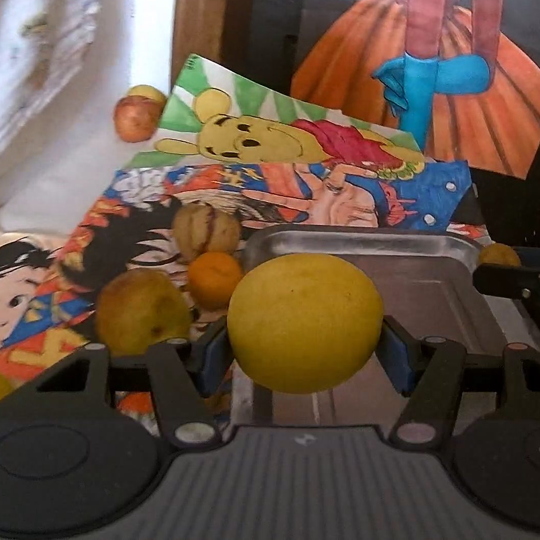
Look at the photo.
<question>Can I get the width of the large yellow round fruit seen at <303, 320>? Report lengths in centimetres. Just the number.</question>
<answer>5.3</answer>
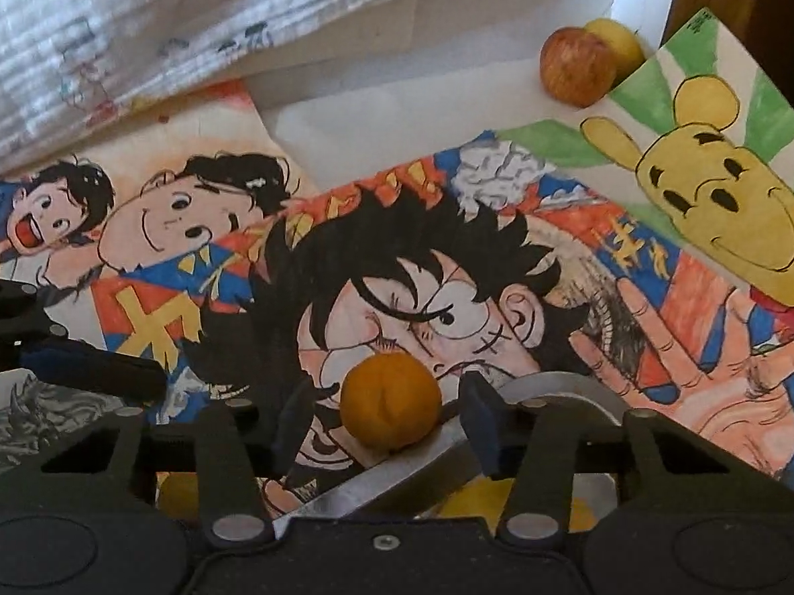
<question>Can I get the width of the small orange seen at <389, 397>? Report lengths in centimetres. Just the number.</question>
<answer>3.6</answer>
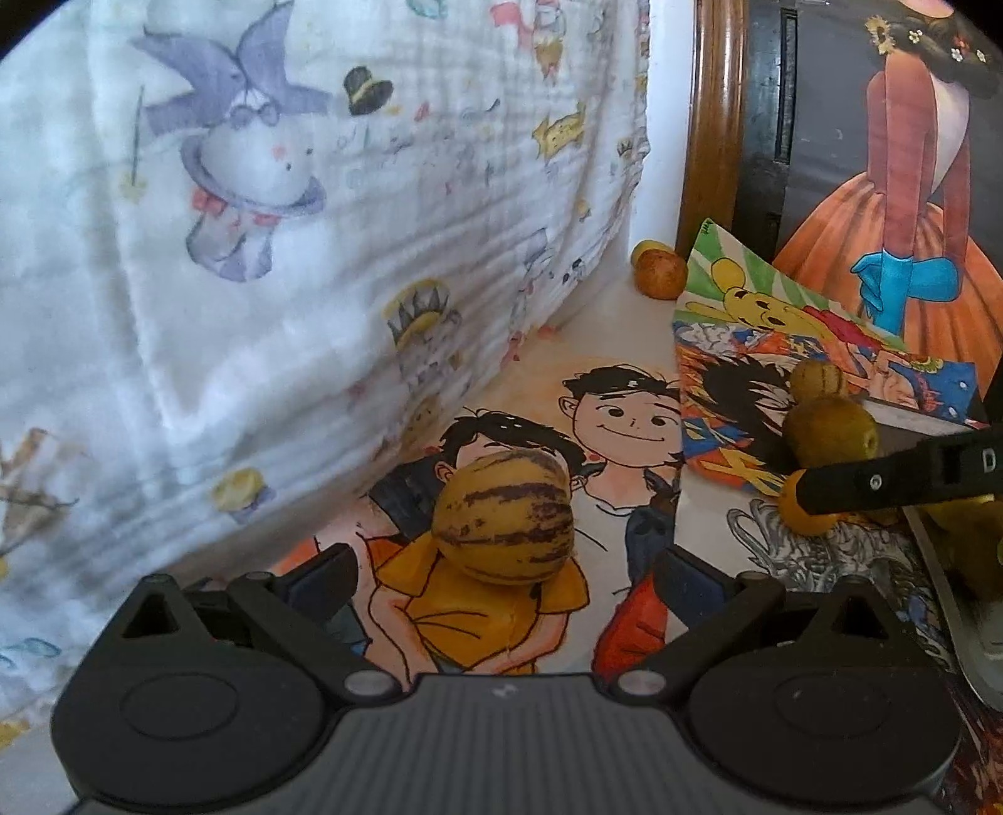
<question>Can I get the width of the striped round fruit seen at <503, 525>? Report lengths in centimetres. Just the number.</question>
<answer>4.8</answer>
